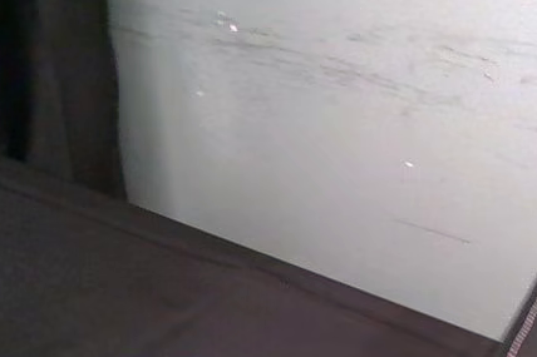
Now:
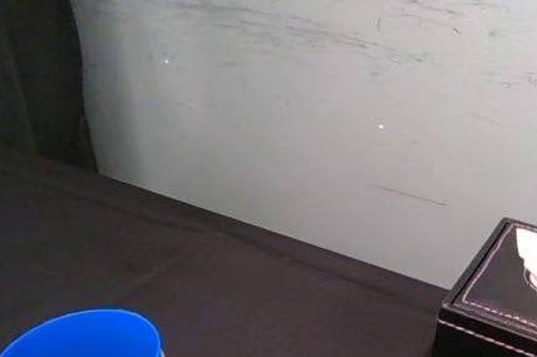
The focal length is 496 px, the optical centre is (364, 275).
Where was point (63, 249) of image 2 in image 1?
[105, 284]
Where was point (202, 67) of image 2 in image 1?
[235, 101]
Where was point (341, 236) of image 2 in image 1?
[365, 268]
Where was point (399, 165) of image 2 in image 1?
[426, 203]
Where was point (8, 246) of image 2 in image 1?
[53, 279]
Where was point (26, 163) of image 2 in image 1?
[67, 194]
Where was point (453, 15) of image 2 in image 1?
[485, 62]
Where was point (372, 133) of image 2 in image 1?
[400, 170]
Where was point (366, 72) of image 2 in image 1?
[397, 112]
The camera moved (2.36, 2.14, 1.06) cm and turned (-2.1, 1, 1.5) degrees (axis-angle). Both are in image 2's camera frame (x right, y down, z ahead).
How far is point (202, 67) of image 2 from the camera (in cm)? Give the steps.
In image 1: (235, 101)
Lens distortion: small
With the camera's turn undone = (235, 101) rotated by (2.1, -1, -1.5) degrees = (219, 83)
Shift in x = 219 - 202 = 17 px
Pixels from centre = 219 - 364 = -145 px
Depth = (focal length × move right - pixels from centre × move ahead) / shift = (496 × 2.36 - (-145) × 1.06) / 17 = (1170.56 - (-153.7)) / 17 = 1324.26 / 17 = 77.9 cm
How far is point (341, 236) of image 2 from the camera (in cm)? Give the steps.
In image 1: (365, 268)
Lens distortion: small
With the camera's turn undone = (365, 268) rotated by (2.1, -1, -1.5) degrees = (356, 250)
Shift in x = 356 - 341 = 15 px
Pixels from centre = 356 - 364 = -8 px
Depth = (focal length × move right - pixels from centre × move ahead) / shift = (496 × 2.36 - (-8) × 1.06) / 15 = (1170.56 - (-8.48)) / 15 = 1179.04 / 15 = 78.6 cm
